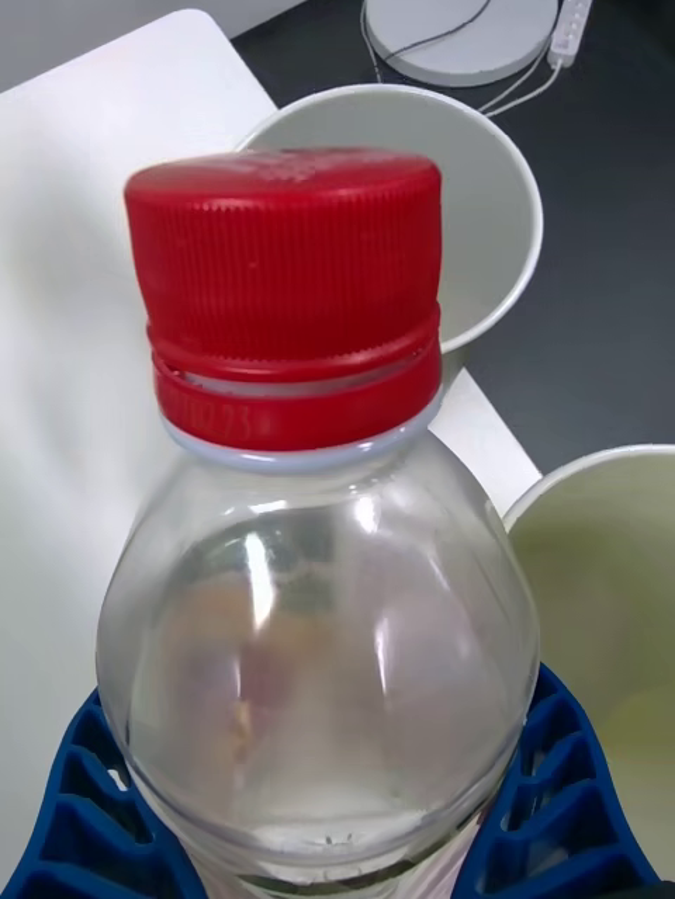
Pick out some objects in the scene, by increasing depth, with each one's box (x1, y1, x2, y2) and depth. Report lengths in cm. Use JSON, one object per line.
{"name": "white bucket", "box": [239, 84, 543, 385], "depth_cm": 39.6}
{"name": "white power strip", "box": [547, 0, 593, 69], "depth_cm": 155.8}
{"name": "white round base", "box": [366, 0, 558, 87], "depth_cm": 158.6}

